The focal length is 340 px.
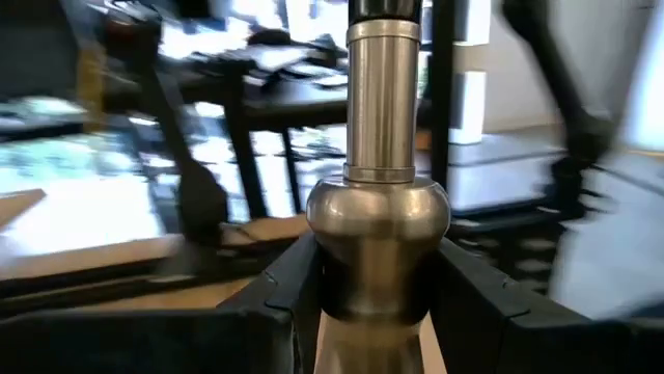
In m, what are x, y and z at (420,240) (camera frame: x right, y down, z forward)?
(0.021, 0.012, 0.082)

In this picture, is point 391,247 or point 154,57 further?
point 154,57

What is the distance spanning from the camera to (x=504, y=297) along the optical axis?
0.211 ft

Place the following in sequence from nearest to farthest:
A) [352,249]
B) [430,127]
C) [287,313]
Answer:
[287,313] < [352,249] < [430,127]

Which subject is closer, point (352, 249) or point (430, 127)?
point (352, 249)

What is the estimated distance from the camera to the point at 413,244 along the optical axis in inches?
3.22

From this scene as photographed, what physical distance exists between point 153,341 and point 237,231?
1.854 ft

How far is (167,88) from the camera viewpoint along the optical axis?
20.31 inches

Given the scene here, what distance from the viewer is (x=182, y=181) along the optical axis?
0.508m

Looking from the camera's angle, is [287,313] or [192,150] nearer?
[287,313]

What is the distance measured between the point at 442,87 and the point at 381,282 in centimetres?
44.3

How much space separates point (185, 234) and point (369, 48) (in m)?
0.520

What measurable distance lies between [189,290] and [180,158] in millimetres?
201

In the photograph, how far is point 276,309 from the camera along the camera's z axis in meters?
0.061

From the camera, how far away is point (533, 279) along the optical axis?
60.8cm

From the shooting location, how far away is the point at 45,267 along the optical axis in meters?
0.562

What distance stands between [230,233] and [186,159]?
0.136 m

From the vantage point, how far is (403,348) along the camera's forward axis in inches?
3.62

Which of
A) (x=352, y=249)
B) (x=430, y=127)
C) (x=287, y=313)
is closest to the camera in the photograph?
(x=287, y=313)

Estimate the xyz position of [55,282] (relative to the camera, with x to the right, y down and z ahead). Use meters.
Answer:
(-0.435, 0.142, 0.517)

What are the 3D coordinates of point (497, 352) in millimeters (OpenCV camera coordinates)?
(29, 29, 60)

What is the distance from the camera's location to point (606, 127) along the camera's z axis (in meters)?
0.538
